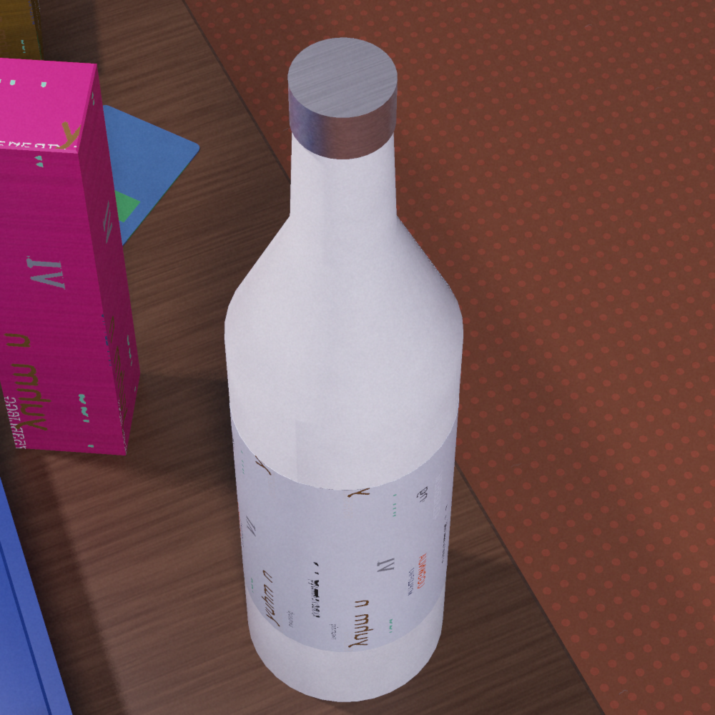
What's the z-distance of the bottle @ (344, 401) from the camera? (Unit: cm) Number only. 64.1
How far off is the box @ (62, 265) from whoever took this picture? (Unit: cm) Number only. 76.1
Which lies at the greater depth: point (466, 349) or point (410, 620)? point (466, 349)
Checking: how far is the box @ (62, 265) from the bottle @ (344, 401)? (Unit: cm) Number only. 16.5
At what distance from the camera does point (129, 164) appear? (Unit: cm) Number only. 95.3
Ranking point (688, 612) and point (452, 563) by distance from the camera, which comes out farther? point (688, 612)
